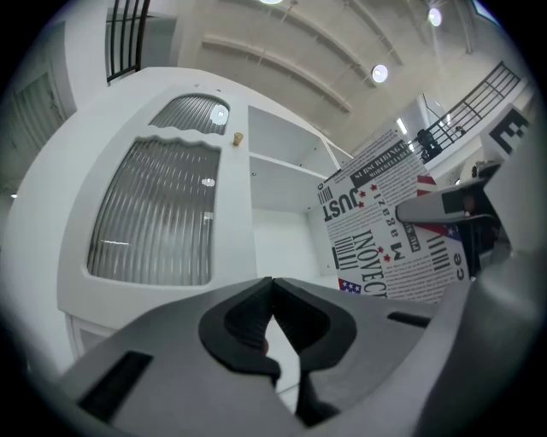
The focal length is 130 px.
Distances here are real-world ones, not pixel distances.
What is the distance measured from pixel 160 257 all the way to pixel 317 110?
602.0cm

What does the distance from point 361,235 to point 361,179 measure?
83 millimetres

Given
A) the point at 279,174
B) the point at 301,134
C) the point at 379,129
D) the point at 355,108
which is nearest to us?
the point at 279,174

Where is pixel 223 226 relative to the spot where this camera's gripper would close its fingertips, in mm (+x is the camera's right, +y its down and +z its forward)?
(-79, -40, 63)

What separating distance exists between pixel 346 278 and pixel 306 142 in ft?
2.121

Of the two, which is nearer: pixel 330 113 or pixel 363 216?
pixel 363 216

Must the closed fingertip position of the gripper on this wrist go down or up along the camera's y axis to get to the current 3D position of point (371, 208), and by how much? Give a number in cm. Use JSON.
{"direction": "up", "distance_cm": 6.5}

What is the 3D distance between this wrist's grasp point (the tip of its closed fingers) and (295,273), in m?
0.411

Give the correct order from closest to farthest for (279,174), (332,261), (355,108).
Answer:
(279,174) → (332,261) → (355,108)

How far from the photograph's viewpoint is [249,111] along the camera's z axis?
426 millimetres

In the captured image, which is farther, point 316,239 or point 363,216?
point 316,239

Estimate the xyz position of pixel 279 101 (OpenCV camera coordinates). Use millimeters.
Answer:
(166, -4101, 3667)

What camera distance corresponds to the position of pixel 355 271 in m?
0.160

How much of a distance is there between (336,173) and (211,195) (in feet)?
0.705

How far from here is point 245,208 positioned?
20.1cm

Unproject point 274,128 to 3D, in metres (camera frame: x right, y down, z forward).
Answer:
(0.002, -0.399, 0.515)

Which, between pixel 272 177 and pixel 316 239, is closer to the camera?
pixel 272 177

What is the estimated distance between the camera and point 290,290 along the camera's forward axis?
84 millimetres

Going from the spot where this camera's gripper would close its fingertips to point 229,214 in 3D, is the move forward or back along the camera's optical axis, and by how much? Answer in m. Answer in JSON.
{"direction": "forward", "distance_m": 0.075}

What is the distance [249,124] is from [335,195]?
491 millimetres

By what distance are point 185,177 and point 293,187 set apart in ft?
1.047

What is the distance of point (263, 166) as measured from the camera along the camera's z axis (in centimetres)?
31.6

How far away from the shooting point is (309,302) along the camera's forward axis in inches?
2.63

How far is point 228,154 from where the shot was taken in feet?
0.756

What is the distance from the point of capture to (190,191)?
0.574ft

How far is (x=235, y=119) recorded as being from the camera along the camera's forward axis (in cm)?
29.3

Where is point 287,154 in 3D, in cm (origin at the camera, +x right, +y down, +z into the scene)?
(7.2, -34.3, 65.9)
